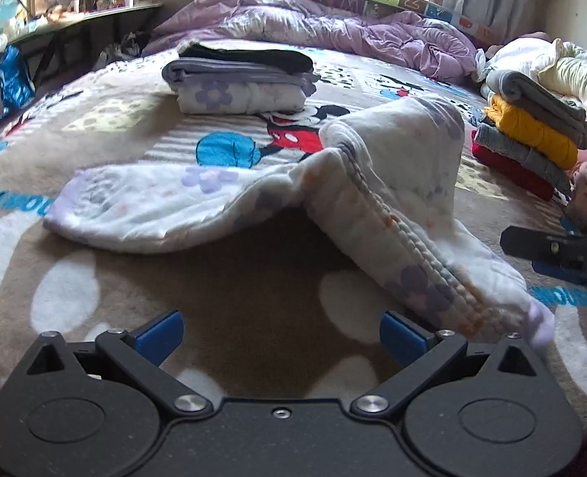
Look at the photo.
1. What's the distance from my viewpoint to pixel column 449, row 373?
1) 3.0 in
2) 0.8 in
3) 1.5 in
1)
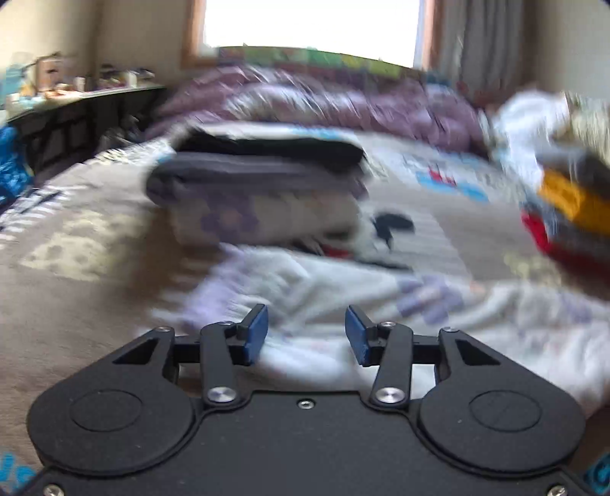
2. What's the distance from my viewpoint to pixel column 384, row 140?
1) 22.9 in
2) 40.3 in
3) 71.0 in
2)
